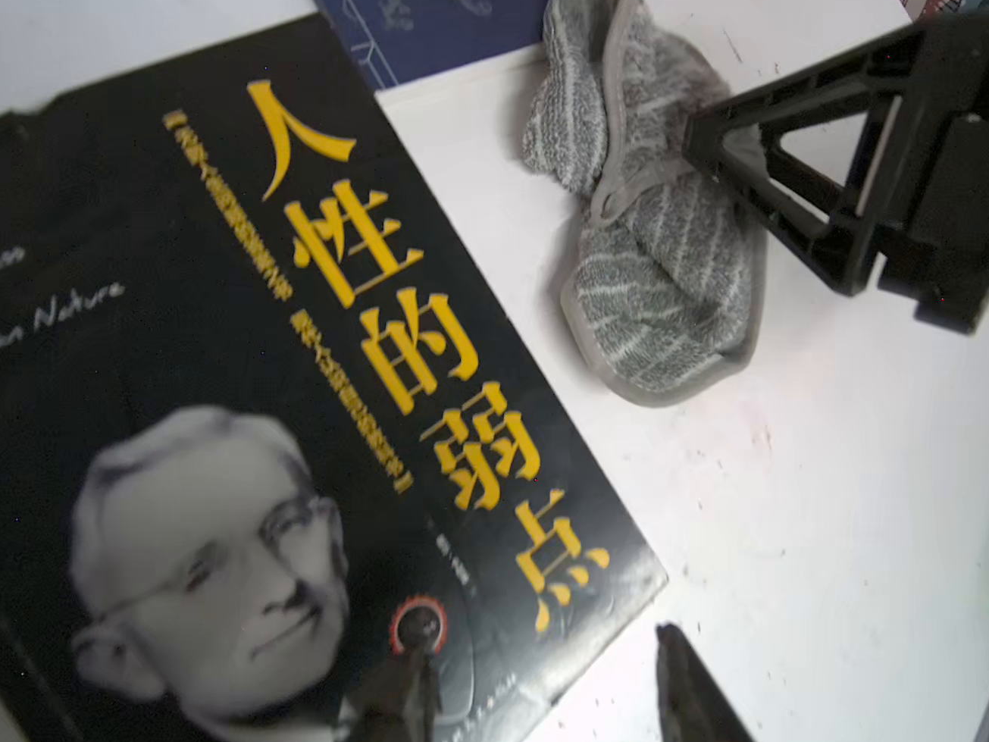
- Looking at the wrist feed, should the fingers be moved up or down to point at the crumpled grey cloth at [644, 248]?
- up
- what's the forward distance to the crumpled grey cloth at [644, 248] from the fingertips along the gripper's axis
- 146 millimetres
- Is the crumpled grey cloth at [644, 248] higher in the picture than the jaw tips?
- yes
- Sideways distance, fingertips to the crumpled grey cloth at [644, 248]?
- 42 millimetres to the right
